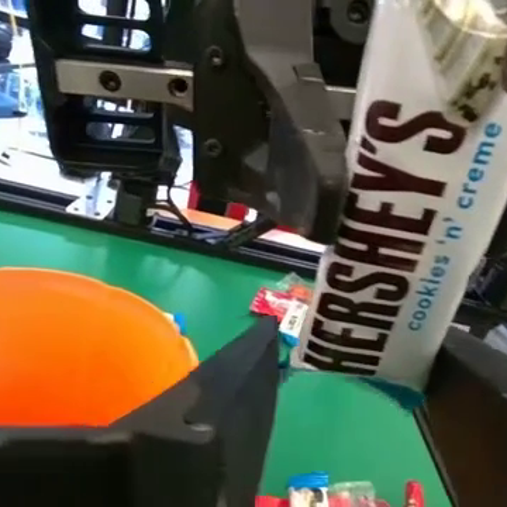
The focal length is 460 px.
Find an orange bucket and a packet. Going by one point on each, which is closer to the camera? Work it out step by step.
Orange bucket: pixel (4, 347), depth ≈ 27.2 cm
Packet: pixel (465, 57), depth ≈ 6.3 cm
Comparison: 6.3 < 27.2
Closer to the camera: packet
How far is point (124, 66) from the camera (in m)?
0.131
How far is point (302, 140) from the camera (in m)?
0.092
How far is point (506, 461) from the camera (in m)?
0.064
